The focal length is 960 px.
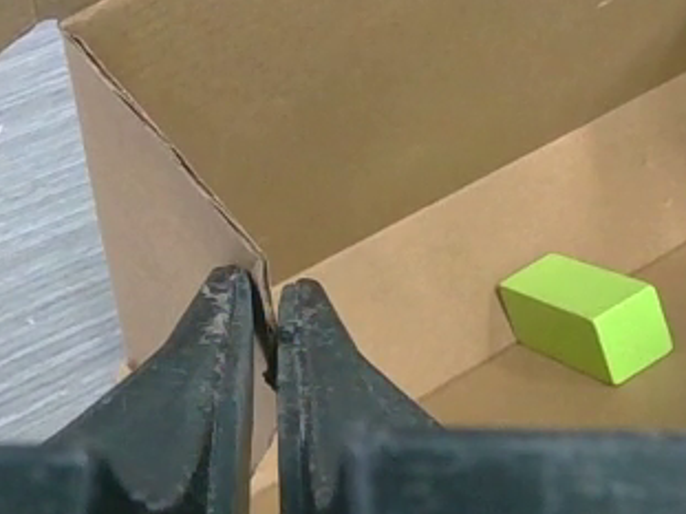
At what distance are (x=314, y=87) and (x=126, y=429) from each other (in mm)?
141

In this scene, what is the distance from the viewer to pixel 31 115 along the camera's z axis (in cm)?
37.7

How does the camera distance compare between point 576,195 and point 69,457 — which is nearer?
point 69,457

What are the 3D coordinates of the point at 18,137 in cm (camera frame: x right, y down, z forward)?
(-13.0, -4.8, 37.1)

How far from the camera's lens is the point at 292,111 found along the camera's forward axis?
0.220 m

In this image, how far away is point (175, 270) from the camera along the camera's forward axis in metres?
0.170

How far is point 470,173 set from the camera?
31.6 cm

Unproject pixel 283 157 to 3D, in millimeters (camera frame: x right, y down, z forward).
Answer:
(-15, -25, 237)

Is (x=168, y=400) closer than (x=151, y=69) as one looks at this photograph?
Yes

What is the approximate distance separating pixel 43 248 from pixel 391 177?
14.2 cm

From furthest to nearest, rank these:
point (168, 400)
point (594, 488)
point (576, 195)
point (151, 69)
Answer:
1. point (576, 195)
2. point (151, 69)
3. point (168, 400)
4. point (594, 488)

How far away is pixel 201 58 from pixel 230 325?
78mm

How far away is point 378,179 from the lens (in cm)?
28.0

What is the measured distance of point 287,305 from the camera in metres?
0.133

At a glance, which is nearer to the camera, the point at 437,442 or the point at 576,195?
the point at 437,442

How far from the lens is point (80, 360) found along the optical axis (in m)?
0.328

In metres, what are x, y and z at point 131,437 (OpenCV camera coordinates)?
(-0.019, 0.016, 0.085)

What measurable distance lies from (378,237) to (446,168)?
0.033 m

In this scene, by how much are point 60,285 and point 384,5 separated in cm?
18.8

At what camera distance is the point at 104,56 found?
16.4cm

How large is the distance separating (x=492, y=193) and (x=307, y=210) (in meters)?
0.083

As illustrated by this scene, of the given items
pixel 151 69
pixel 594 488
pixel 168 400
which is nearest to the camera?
pixel 594 488

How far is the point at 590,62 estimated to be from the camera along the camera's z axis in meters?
0.294
